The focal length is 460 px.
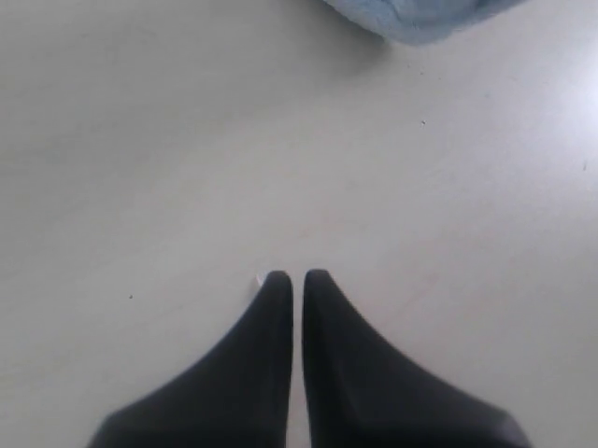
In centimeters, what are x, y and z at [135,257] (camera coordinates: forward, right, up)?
(27.1, -9.5, -3.2)

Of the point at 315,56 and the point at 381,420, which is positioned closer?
the point at 381,420

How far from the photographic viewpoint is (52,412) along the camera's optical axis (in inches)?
9.18

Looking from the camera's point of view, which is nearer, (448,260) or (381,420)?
(381,420)

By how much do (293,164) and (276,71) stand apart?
0.078m

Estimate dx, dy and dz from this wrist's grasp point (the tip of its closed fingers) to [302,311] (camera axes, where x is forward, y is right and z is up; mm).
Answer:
(-8, 0, 6)

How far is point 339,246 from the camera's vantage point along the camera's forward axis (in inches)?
12.11

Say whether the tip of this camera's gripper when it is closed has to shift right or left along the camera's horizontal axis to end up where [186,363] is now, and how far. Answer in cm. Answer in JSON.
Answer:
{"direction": "left", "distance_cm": 6.3}

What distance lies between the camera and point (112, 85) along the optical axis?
30.9cm

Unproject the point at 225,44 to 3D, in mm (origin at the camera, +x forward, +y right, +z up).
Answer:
(345, -53, 119)

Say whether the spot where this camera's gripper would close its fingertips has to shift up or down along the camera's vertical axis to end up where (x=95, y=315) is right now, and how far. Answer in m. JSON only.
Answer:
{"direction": "down", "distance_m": 0.030}

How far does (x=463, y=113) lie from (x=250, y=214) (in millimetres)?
203

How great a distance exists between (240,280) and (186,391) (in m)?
0.221

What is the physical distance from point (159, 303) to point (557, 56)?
417 millimetres

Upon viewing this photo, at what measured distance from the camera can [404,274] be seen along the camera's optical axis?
313 millimetres

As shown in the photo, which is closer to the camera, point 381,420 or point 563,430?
point 381,420

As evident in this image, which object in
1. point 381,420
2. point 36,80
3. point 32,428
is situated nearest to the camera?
point 381,420

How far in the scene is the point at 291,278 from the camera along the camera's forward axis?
0.357 feet

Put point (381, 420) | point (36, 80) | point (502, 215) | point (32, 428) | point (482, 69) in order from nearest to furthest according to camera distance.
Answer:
point (381, 420), point (32, 428), point (36, 80), point (502, 215), point (482, 69)

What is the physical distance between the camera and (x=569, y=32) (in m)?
0.457

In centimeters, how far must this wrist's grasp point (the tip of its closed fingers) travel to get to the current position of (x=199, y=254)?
17.3

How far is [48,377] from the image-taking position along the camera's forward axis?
0.781 feet

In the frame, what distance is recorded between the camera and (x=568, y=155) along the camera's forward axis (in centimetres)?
39.5

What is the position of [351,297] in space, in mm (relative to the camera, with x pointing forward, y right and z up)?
(297, 35, -61)

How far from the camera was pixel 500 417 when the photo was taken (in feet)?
0.181

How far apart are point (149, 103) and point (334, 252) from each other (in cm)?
15.9

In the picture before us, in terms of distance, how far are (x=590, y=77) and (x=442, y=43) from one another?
0.515 ft
